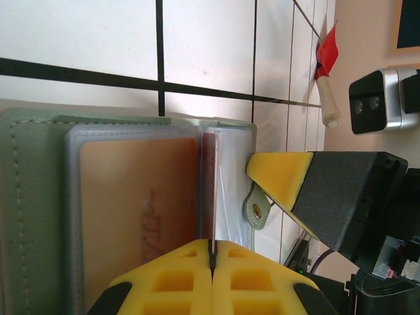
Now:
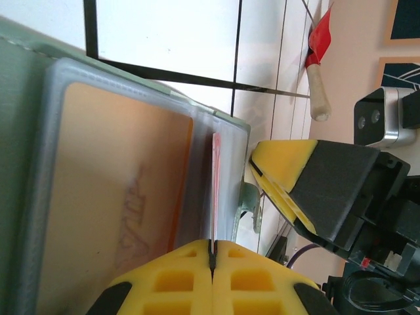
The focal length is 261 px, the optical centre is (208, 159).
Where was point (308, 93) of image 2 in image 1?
[319, 103]
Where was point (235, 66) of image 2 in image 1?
[253, 81]
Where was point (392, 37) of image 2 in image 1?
[398, 47]
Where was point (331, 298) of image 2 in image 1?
[354, 297]
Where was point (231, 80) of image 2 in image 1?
[251, 93]
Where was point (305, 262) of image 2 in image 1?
[329, 272]
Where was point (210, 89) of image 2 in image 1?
[234, 101]
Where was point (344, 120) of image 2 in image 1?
hidden
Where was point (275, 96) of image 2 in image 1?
[289, 106]
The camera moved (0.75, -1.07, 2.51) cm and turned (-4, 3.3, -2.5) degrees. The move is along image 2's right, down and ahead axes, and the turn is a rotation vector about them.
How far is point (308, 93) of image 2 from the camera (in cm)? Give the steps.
In image 1: (319, 103)
Lens distortion: small
With the camera's turn undone = (319, 103) rotated by (4, -3.3, 2.5) degrees = (306, 90)
Parallax in y = 90 - 93 = -3 px, too small to triangulate
Depth by eye ≈ 41.4 cm
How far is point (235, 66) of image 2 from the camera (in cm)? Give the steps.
In image 1: (253, 81)
Lens distortion: small
With the camera's turn undone = (253, 81) rotated by (4, -3.3, 2.5) degrees = (242, 63)
Parallax in x = 242 - 235 = 7 px, too small to triangulate
Depth by eye ≈ 15.4 cm
